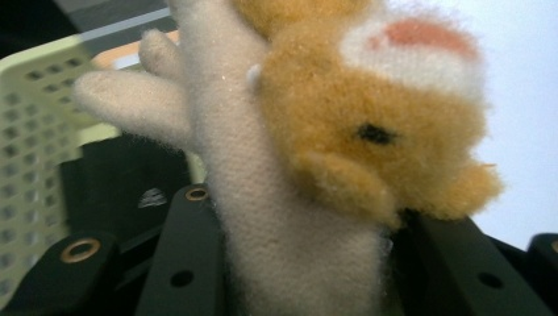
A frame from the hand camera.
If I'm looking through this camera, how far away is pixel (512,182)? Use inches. 9.3 in
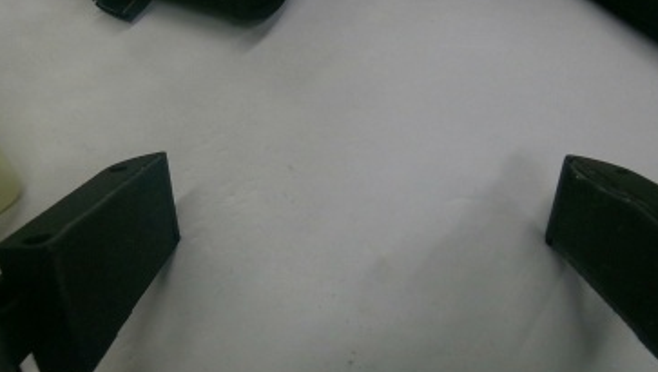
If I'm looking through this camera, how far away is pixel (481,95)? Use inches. 4.6 in
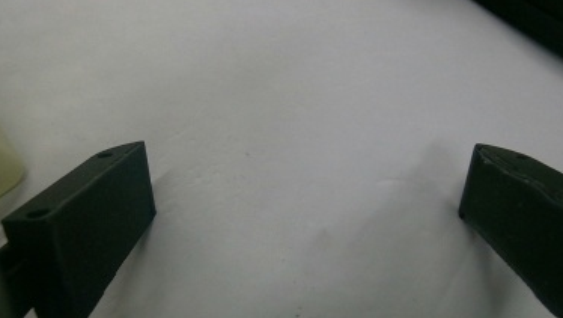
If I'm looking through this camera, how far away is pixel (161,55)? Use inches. 4.8 in
